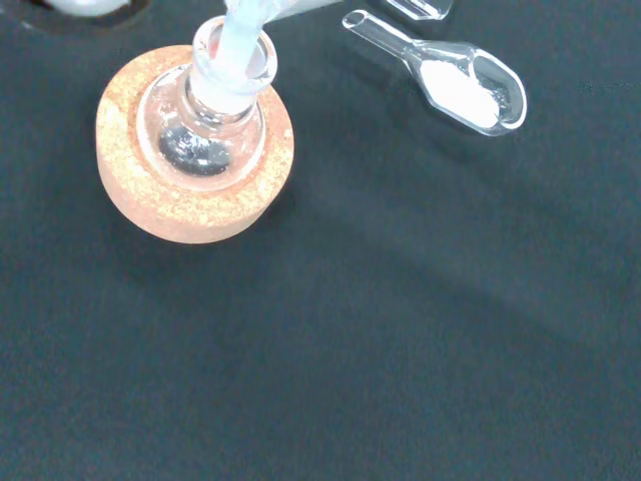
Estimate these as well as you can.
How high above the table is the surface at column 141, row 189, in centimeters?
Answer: Approximately 2.8 cm.
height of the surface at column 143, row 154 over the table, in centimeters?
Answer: Approximately 3.0 cm.
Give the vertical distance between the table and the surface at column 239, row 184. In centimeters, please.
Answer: Approximately 2.9 cm.
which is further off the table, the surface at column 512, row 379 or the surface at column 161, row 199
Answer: The surface at column 161, row 199.
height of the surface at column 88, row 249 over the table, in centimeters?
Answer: Approximately 0.0 cm.
